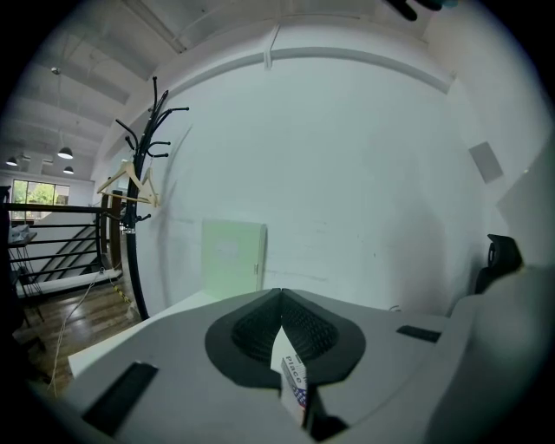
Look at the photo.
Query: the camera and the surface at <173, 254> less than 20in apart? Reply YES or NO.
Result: NO
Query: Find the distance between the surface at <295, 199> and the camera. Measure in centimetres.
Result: Around 47.7cm.
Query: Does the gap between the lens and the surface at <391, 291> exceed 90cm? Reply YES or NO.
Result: NO
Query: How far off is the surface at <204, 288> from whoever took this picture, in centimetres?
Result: About 47.2cm.
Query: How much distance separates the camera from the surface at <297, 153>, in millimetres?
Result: Approximately 475mm.
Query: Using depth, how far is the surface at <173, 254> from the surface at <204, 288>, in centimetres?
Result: It's about 34.4cm.
